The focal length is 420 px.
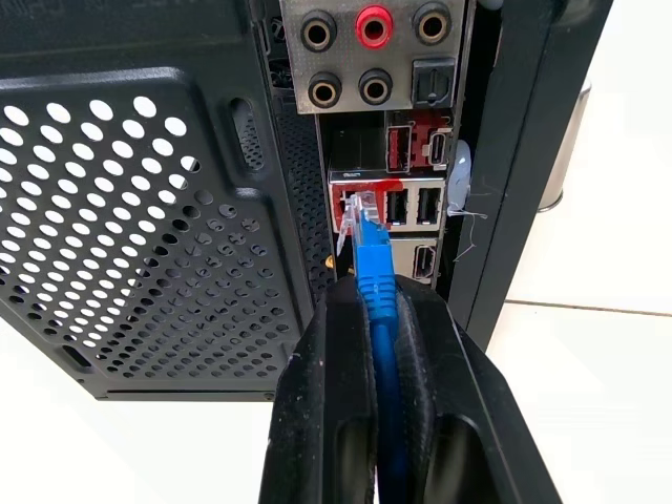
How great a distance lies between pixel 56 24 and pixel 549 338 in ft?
0.79

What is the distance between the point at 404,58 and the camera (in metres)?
0.09

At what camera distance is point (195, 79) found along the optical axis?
0.09 m

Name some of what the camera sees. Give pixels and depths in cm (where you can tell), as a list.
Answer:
- blue ethernet cable (373,276)
- port (343,201): 11.1 cm

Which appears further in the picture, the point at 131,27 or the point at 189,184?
the point at 189,184

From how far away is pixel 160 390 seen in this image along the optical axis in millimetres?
191

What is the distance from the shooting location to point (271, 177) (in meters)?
0.11

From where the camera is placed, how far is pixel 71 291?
0.464ft

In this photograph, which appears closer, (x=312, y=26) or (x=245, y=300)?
(x=312, y=26)

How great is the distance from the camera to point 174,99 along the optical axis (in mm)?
90

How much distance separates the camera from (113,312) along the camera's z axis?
15.0 cm

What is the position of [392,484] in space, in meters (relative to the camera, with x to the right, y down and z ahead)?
(0.009, 0.036, 0.064)

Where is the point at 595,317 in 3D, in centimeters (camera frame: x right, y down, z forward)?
(14.4, 3.6, 22.3)

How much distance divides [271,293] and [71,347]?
10.2 cm

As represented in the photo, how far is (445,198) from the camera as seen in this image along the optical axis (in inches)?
4.21

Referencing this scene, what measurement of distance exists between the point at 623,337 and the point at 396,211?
181 mm

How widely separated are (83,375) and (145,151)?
135 mm

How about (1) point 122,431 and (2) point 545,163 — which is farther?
(1) point 122,431
